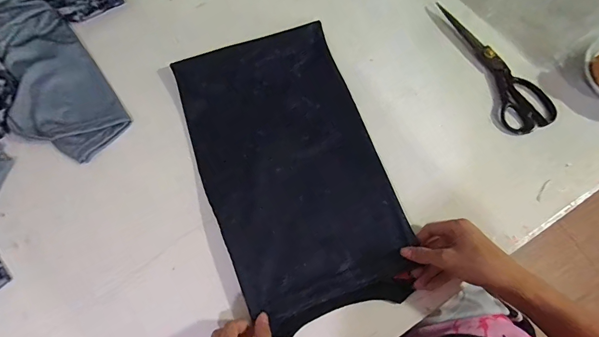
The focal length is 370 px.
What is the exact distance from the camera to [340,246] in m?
0.480

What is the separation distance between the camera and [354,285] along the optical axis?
1.527ft

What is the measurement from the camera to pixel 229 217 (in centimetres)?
49.3

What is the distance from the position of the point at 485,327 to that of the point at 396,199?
0.212 metres

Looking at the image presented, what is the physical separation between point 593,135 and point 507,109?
117 millimetres

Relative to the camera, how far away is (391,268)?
0.461 meters

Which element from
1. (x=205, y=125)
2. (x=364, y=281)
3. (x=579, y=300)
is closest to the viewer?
(x=364, y=281)

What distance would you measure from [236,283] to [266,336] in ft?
0.251

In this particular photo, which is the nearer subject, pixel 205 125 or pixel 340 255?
pixel 340 255

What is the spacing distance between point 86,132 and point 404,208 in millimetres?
457

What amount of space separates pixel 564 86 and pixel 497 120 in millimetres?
117

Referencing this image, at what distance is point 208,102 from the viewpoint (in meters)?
0.536

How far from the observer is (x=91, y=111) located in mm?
548

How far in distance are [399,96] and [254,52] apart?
0.224 m

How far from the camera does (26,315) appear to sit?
464 millimetres

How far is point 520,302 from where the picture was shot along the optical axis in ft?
1.234

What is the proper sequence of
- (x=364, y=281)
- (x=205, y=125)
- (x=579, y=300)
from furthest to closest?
(x=579, y=300)
(x=205, y=125)
(x=364, y=281)

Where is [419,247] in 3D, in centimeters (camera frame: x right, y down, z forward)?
(14.8, 9.7, 45.1)

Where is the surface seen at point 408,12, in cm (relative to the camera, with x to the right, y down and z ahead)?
(17.3, -24.7, 59.0)

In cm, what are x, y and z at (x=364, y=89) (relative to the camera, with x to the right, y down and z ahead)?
(9.7, -11.8, 55.3)

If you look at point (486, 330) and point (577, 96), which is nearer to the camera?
point (486, 330)

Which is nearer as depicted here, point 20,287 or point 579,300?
point 20,287

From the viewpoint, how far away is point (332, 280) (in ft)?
1.539
